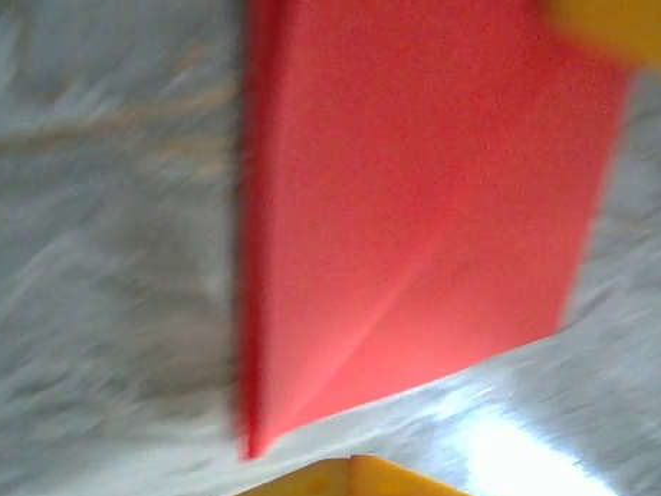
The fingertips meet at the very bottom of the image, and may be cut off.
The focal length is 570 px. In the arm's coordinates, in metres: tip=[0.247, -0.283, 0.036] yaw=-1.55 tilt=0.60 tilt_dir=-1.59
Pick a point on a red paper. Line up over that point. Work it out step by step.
Red paper: at (431, 135)
Spot straight below the gripper: (281, 415)
Offset right in the picture ≈ 0.032 m
Offset up in the picture ≈ 0.050 m
Picture right, in the arm's axes = (cos(yaw), sin(yaw)) = (cos(-1.55), sin(-1.55)) = (0.021, -1.000)
Picture up, in the arm's axes = (-sin(yaw), cos(yaw)) = (1.000, 0.021)
Move = offset right × picture right + offset up × picture up = 0.032 × (0.021, -1.000) + 0.050 × (1.000, 0.021) = (0.051, -0.031) m
New position = tip + move = (0.247, -0.283) + (0.051, -0.031) = (0.298, -0.314) m
Distance to move = √(0.051² + (-0.031)²) = 0.060 m
Lined up before the move (within 0.02 m)? 0.060 ≥ 0.02, so no
